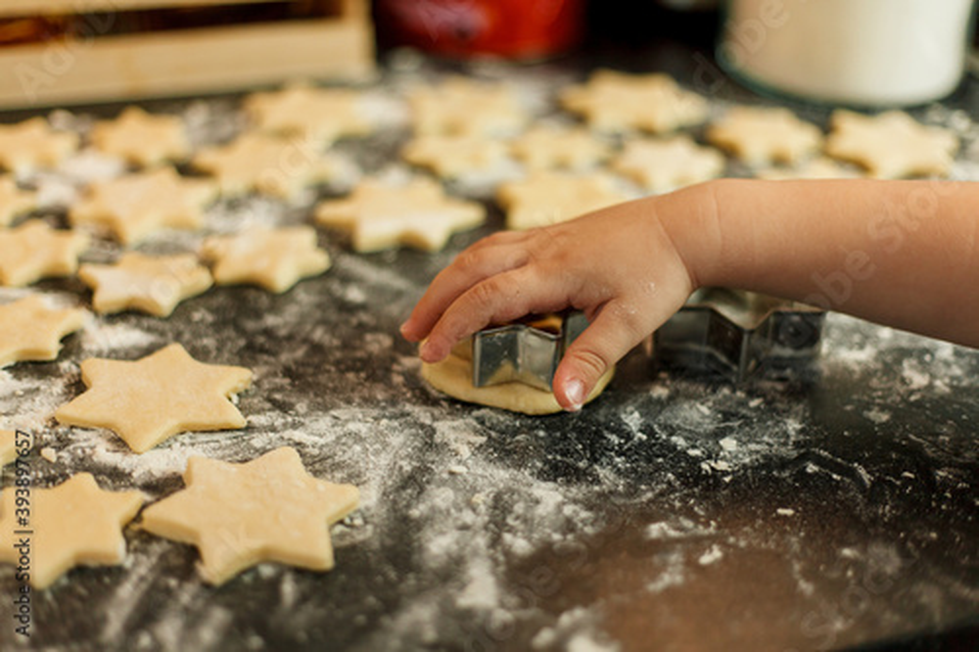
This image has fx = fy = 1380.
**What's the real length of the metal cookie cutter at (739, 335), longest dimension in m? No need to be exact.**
0.06

